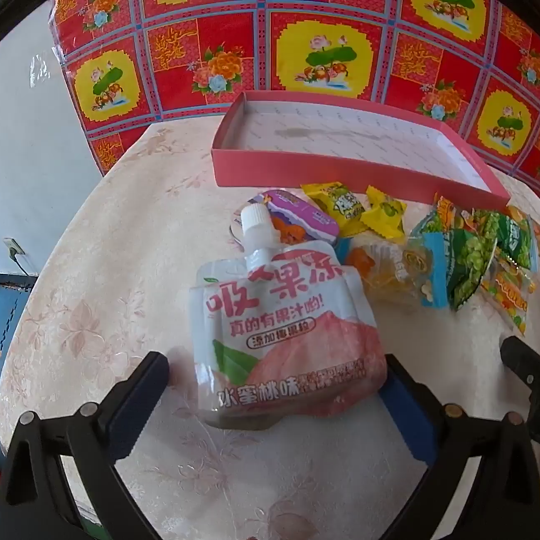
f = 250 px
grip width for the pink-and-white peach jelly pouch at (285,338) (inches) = 2.7
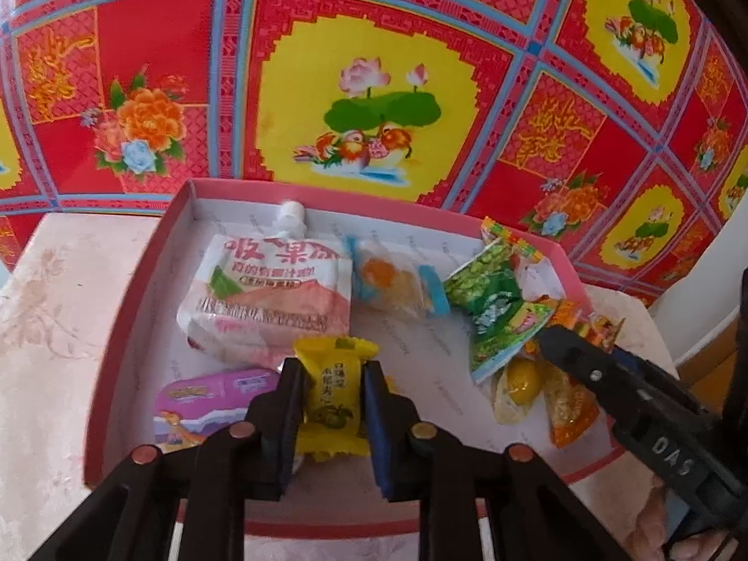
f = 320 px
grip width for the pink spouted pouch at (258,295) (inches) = 2.7
